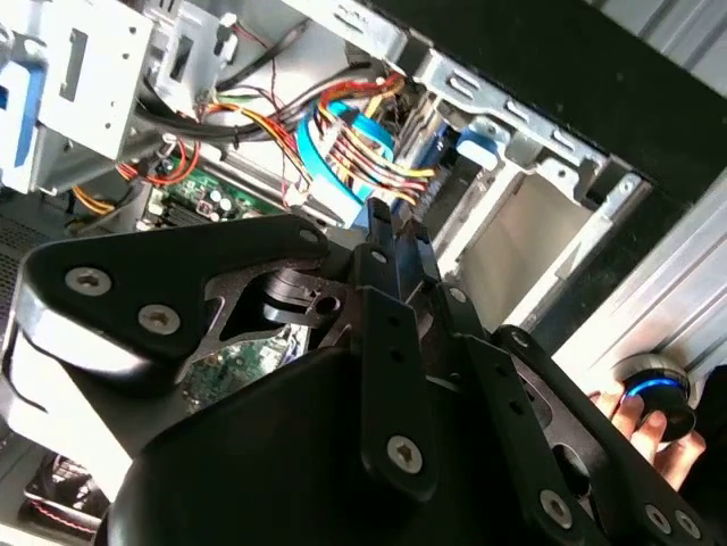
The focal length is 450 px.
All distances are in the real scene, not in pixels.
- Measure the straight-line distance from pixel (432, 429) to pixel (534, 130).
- ~14.3 cm
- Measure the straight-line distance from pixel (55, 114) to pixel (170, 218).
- ~17.9 cm
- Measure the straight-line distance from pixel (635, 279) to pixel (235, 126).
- ~35.0 cm
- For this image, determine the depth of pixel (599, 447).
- Somewhere near 9.4 cm.
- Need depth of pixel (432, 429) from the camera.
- That's 7.1 cm.
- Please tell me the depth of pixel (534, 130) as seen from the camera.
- Its depth is about 17.5 cm.
